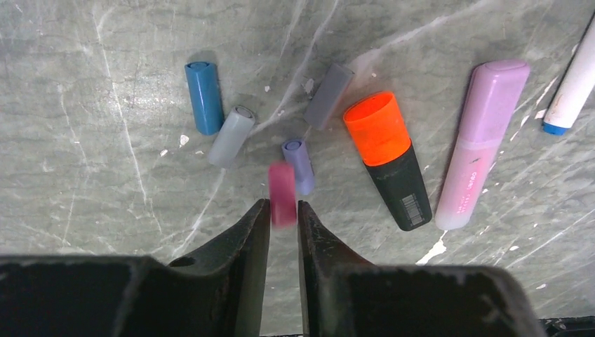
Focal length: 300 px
Operator: Sighting down the gripper, is the lilac highlighter located at [499, 78] within 5 cm of that line?
A) Yes B) No
Robot: B
Operator: fingertips to the blue cap located at [201, 70] under 5.3 cm?
A) Yes B) No
Robot: B
Operator: How far from the camera would you say the orange highlighter located at [372, 119] is?
A) 31 cm B) 7 cm C) 14 cm
Robot: C
